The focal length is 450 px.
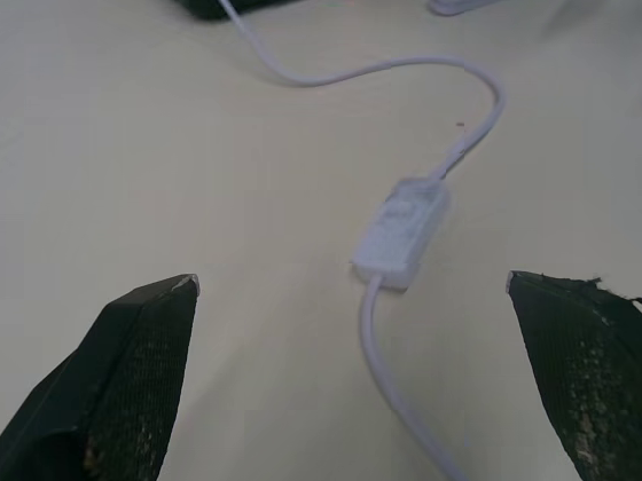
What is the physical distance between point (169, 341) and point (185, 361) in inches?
0.50

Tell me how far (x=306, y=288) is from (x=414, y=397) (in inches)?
2.60

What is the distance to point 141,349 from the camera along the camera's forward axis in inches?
2.76

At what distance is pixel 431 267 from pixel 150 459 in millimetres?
151

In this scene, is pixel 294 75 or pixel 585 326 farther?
pixel 294 75

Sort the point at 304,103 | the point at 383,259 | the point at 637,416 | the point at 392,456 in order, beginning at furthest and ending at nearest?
the point at 304,103
the point at 383,259
the point at 392,456
the point at 637,416

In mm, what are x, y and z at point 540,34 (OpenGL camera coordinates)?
(148, 139, -304)

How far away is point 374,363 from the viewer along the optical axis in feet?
0.556

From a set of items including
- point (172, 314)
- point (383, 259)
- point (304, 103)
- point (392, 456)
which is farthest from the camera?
point (304, 103)

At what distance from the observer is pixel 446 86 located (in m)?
0.278

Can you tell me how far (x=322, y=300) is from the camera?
0.634ft

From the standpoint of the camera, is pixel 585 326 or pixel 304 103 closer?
pixel 585 326

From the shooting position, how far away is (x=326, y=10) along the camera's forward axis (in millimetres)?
349

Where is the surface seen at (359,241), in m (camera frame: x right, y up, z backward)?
(0.018, 0.000, -0.213)

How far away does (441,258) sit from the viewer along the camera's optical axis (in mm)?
202

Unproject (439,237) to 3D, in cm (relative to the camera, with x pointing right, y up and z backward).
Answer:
(5.5, 0.1, -21.0)

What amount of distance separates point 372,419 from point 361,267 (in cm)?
6.2

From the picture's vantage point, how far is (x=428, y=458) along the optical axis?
0.465ft

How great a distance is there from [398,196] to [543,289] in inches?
4.72

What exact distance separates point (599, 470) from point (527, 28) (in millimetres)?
318

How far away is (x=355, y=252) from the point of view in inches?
7.61

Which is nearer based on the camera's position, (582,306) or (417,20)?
(582,306)

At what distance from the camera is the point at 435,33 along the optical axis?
317 millimetres
